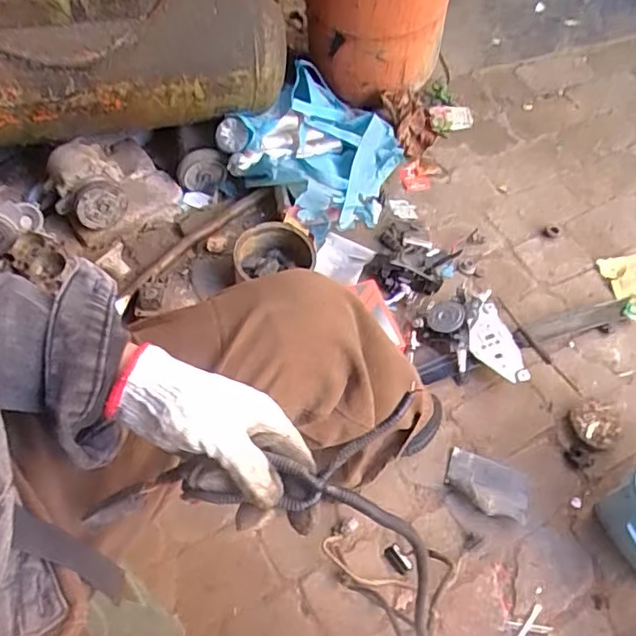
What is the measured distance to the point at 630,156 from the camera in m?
1.422

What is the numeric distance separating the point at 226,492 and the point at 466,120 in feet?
3.991

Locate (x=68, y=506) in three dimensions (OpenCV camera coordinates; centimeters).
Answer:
(-21.0, 15.9, 47.6)

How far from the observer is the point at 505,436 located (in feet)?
3.322

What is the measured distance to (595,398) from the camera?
1044 millimetres

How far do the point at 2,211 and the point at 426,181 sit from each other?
871mm

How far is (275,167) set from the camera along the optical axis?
110.8 centimetres

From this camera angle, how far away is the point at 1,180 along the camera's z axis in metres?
1.140

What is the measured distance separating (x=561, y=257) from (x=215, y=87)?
0.782 m

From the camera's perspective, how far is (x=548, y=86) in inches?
59.77

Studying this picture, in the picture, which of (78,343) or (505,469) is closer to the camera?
(78,343)

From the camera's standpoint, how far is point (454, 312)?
3.550 ft

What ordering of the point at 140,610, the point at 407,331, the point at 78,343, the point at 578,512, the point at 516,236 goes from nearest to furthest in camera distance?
the point at 78,343 → the point at 140,610 → the point at 578,512 → the point at 407,331 → the point at 516,236

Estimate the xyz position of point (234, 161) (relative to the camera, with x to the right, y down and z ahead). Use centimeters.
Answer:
(-16.4, -30.7, 113.0)

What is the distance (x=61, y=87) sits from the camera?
931mm

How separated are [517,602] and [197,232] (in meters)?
0.859

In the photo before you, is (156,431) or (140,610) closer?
(156,431)

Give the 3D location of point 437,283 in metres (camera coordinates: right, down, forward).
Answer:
(0.232, -0.068, 1.123)

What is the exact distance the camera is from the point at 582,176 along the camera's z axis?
136.9cm

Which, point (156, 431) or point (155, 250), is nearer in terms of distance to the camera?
point (156, 431)

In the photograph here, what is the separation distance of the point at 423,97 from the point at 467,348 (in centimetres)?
68.1

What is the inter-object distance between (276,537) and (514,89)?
1.263 m

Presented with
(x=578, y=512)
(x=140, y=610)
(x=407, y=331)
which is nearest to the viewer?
(x=140, y=610)
